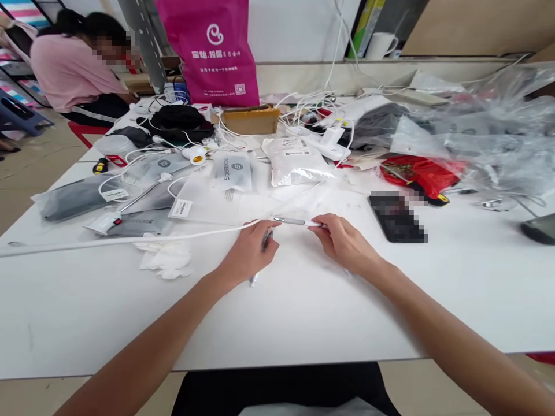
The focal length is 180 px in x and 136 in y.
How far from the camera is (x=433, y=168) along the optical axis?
0.469m

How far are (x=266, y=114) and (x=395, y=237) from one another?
580mm

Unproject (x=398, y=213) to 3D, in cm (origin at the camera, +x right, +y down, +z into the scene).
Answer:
(28.5, 1.9, 43.9)

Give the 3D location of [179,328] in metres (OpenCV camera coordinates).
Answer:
(-0.145, 0.235, 0.257)

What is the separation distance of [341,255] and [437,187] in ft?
1.101

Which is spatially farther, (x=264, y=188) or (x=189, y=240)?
(x=264, y=188)

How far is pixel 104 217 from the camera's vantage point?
1.162 ft

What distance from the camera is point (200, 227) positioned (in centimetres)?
39.7

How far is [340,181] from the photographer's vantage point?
51.3cm

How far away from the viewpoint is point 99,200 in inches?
16.31

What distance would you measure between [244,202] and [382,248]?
343mm

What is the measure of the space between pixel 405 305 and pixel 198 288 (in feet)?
1.038

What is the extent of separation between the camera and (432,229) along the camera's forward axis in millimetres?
418

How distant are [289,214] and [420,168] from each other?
0.367 metres

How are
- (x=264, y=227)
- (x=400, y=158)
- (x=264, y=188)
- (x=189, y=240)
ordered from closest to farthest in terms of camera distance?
(x=264, y=227) < (x=189, y=240) < (x=264, y=188) < (x=400, y=158)

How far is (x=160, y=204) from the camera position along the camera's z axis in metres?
0.395

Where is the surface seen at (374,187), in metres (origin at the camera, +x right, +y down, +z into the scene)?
(0.265, -0.074, 0.512)

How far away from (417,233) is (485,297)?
189 millimetres

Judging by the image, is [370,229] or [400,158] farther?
[400,158]

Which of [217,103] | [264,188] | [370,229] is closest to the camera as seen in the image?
[370,229]

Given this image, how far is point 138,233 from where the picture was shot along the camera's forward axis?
35.7 cm

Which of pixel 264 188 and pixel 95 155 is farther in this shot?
pixel 95 155

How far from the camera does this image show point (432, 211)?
0.444m
